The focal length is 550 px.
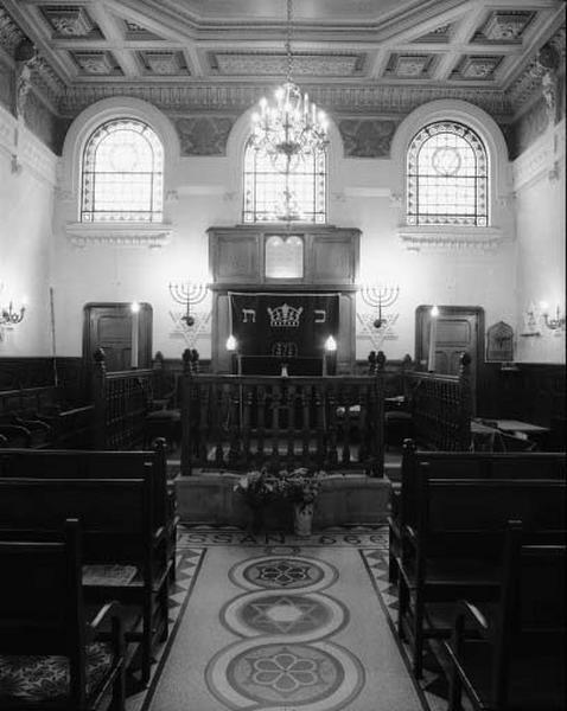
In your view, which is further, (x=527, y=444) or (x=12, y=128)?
(x=12, y=128)

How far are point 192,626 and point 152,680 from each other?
60 centimetres

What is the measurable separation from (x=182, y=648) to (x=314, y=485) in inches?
89.3

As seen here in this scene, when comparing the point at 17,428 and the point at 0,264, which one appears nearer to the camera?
the point at 17,428

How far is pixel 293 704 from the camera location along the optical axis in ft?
8.65

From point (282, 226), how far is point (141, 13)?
414 centimetres

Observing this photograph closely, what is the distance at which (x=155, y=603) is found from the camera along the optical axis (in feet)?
10.9

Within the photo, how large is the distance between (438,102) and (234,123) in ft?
13.2

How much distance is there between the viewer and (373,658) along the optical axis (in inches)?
121

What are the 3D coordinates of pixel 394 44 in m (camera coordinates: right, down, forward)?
(1.90, -5.33, 9.41)

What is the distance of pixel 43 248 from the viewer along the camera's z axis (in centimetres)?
1030

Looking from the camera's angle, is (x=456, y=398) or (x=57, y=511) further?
(x=456, y=398)

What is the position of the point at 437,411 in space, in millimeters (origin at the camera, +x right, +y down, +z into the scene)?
(2007, 736, 7176)

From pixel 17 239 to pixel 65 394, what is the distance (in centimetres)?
288

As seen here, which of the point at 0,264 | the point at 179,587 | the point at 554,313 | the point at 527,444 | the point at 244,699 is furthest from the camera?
the point at 0,264

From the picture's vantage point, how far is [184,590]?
13.1 feet

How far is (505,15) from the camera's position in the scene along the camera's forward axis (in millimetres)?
8656

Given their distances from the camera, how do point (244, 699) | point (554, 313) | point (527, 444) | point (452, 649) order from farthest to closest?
point (527, 444) > point (244, 699) > point (452, 649) > point (554, 313)

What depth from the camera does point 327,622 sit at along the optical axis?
3484 millimetres

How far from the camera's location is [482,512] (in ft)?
9.17

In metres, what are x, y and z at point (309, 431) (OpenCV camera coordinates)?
(0.27, 0.80, 5.74)

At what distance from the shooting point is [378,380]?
5.88 m

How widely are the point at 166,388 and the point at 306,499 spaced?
5.86 meters
